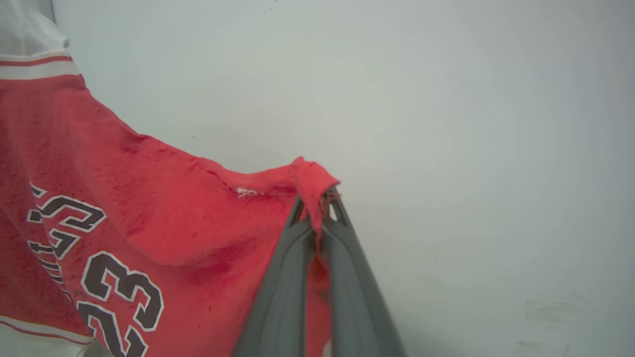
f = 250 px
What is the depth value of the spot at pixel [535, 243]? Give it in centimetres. 39.0 cm
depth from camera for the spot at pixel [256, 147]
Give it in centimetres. 56.4 cm
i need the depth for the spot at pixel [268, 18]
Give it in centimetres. 46.6 cm
